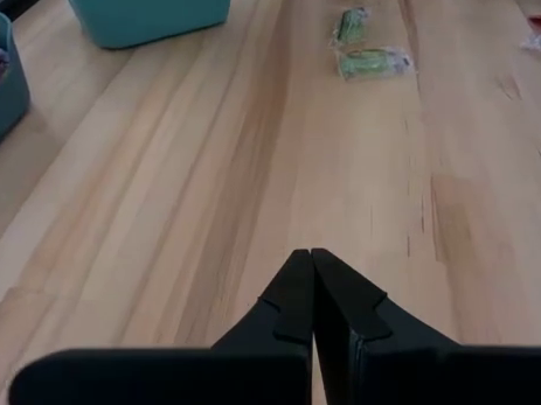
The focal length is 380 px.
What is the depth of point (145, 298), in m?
0.195
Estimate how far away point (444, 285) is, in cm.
21.1
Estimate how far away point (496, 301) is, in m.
0.206
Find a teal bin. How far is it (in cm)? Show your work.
Pixel: (146, 12)
Opposite edges: (78, 18), (226, 18)
Apparent size = 226 - 78 = 148 px
Physical size ~ 13.4 cm
Distance = focal length * physical size / apparent size = 380 * 13.4 / 148 = 34.4 cm
